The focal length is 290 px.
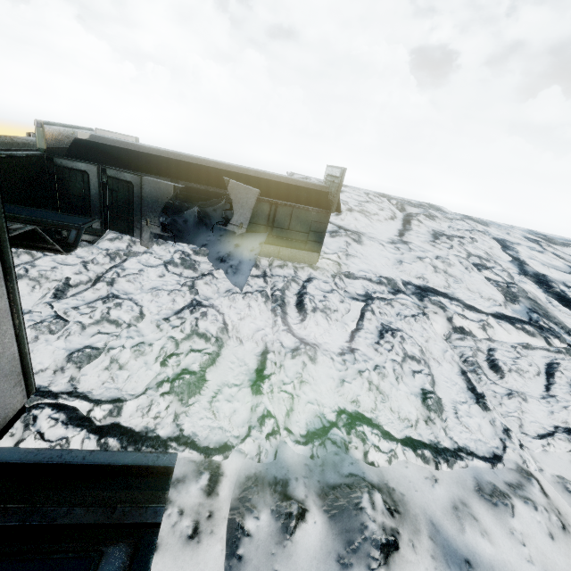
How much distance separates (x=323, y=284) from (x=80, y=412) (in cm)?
862

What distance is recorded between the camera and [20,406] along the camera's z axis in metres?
3.60

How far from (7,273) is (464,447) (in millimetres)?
9300

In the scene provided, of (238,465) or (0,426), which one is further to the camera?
(238,465)

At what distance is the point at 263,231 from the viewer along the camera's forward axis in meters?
12.1

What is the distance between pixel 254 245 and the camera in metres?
11.6

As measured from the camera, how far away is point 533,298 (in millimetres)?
15523

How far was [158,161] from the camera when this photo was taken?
37.1ft

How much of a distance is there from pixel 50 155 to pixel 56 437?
10.0 m

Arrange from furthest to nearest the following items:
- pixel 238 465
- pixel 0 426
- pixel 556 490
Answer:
pixel 556 490, pixel 238 465, pixel 0 426

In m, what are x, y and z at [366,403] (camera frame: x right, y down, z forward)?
(2.08, 3.05, 7.36)

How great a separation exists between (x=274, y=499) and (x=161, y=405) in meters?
2.91

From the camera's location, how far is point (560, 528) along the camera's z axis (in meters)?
5.68

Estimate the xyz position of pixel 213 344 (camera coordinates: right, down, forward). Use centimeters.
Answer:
(-194, 161, 773)

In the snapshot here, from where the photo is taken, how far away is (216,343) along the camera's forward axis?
7.77m

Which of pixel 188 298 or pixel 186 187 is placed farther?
pixel 186 187

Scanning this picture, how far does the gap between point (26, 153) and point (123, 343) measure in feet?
25.6

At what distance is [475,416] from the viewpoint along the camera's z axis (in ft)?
25.8

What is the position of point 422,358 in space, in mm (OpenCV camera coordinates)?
(4418, 2346, 9211)

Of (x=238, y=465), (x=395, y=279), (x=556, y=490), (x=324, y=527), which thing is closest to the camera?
(x=324, y=527)

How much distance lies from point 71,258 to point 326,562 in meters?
10.5

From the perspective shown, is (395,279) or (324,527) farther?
(395,279)

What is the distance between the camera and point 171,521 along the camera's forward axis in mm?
4391
